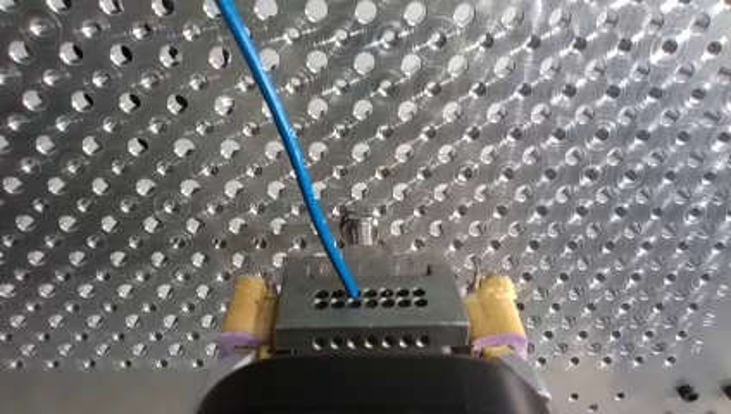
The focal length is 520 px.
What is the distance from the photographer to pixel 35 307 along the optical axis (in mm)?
274

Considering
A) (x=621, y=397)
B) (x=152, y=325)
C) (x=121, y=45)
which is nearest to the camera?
(x=121, y=45)

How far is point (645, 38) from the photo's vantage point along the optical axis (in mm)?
220

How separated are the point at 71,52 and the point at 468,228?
193 millimetres

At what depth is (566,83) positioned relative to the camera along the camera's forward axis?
0.749 ft

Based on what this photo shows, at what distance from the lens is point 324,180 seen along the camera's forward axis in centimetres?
24.5

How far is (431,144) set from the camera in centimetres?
23.9

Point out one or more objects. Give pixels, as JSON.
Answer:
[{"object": "connector", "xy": [371, 330]}]

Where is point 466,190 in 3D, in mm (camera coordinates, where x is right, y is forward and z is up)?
(48, 252, 15)

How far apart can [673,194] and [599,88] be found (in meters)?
0.072

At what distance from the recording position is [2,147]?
0.756 ft

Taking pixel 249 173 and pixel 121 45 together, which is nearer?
pixel 121 45

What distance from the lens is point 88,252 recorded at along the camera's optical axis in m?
0.259

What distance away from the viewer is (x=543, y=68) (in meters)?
0.225

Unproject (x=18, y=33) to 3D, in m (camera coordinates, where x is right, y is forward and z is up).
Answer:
(-0.140, 0.208, 0.075)

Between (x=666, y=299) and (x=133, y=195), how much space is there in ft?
0.938

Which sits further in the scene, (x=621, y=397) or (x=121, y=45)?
(x=621, y=397)

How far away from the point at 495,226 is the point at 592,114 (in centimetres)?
6.8
